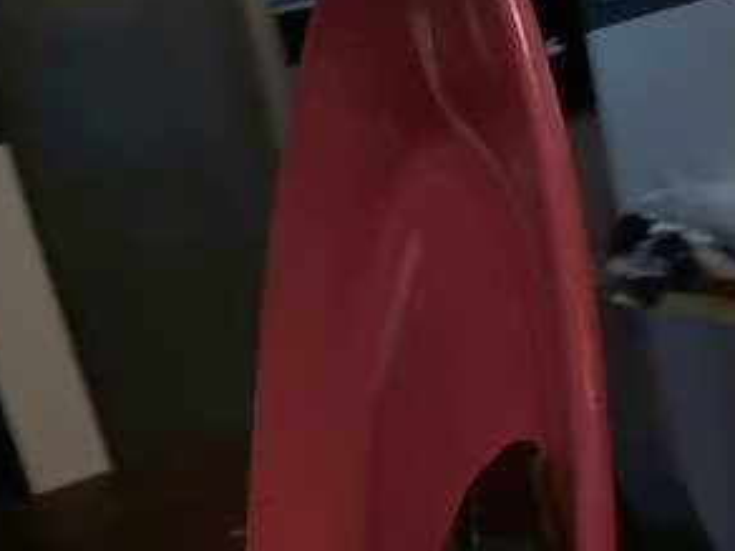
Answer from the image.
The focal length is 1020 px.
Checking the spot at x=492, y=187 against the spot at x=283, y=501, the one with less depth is the spot at x=492, y=187.
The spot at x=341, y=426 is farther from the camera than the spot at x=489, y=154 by 62 millimeters.
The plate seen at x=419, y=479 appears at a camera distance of 170 millimeters.
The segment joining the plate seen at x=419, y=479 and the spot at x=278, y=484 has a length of 48 millimeters.
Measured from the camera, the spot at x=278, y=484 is 209 millimeters away.
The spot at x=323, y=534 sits 201 millimeters from the camera.
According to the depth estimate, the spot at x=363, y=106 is 176 millimeters from the camera.
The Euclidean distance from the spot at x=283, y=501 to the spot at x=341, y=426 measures 22 millimeters.
